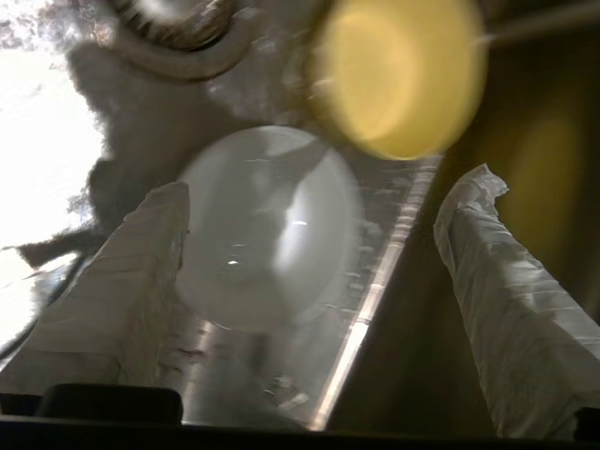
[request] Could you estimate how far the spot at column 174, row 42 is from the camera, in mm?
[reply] About 247 millimetres from the camera.
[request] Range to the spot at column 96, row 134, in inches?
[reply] That's 9.3 inches.
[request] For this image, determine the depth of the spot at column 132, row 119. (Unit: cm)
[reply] Around 24.5 centimetres.
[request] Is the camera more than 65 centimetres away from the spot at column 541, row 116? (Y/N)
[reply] N.
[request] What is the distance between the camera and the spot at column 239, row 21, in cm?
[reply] Depth: 26.3 centimetres.
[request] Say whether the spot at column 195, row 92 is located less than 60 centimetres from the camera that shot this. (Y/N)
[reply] Y.
